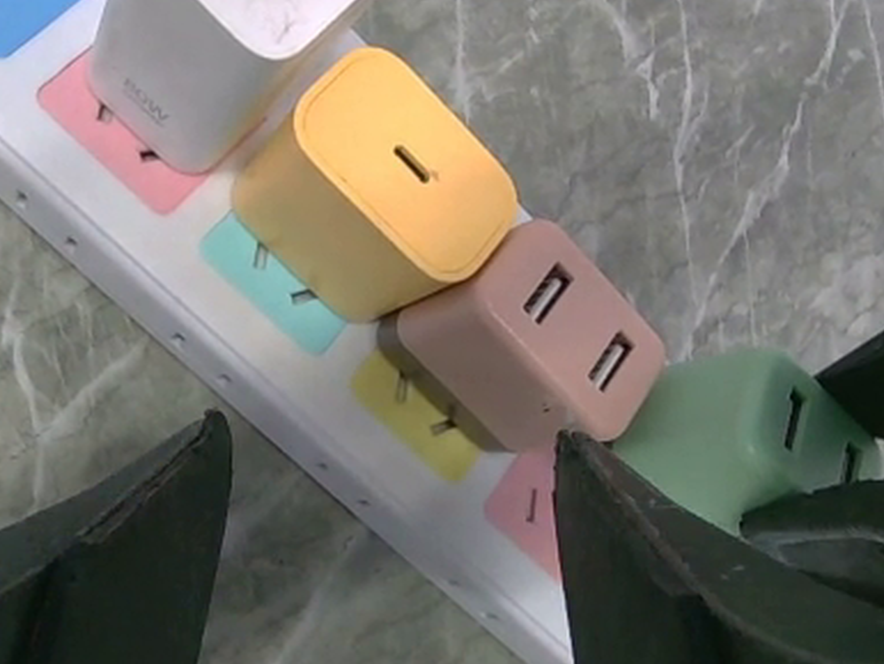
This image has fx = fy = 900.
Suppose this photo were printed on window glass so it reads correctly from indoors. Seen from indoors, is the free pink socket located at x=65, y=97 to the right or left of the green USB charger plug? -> left
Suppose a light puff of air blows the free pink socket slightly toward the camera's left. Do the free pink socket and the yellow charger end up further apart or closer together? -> further apart
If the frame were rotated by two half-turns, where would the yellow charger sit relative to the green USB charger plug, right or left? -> left
